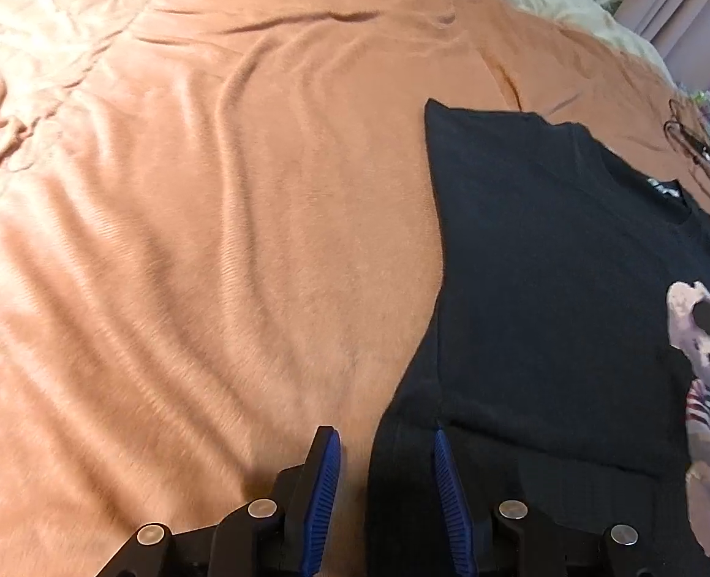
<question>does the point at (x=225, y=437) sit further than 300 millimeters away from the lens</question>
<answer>No</answer>
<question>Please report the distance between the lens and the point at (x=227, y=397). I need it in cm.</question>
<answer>13 centimeters, roughly.</answer>
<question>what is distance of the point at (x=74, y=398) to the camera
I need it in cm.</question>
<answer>11 centimeters.</answer>
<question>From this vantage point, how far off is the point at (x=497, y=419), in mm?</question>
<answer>Close to 139 millimeters.</answer>
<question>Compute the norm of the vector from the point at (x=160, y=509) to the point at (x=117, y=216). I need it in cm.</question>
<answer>Just about 14 centimeters.</answer>
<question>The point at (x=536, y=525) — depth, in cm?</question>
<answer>6 centimeters, roughly.</answer>
